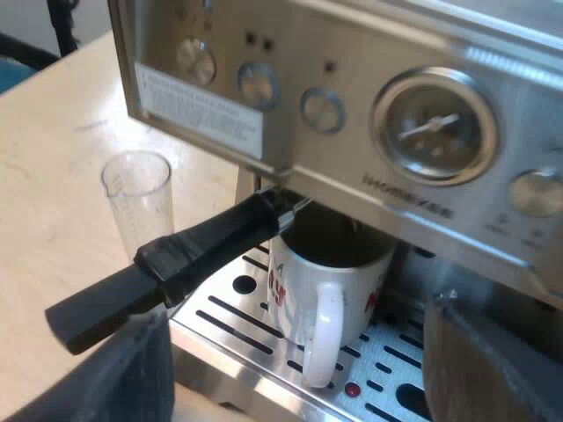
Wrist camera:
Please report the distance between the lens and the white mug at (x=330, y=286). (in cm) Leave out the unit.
32.2
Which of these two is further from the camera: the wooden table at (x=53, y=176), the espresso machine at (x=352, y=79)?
wooden table
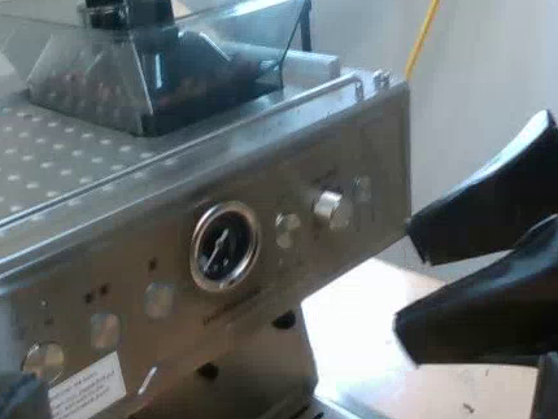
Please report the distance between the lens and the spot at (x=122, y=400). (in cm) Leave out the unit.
35.8
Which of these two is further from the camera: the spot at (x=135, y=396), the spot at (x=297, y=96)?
spot at (x=297, y=96)
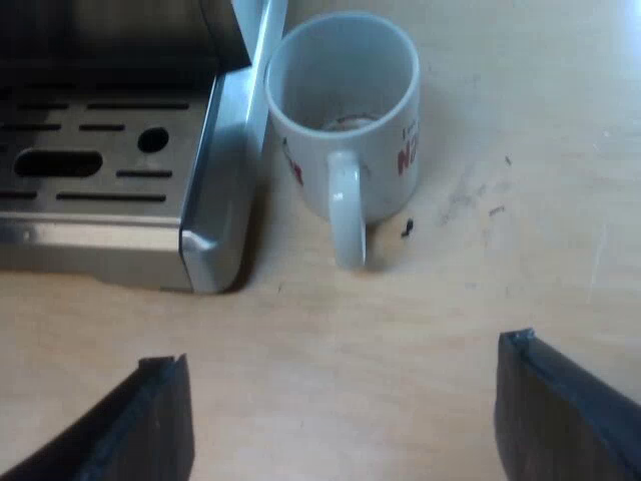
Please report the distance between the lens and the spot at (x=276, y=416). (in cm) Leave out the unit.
34.3
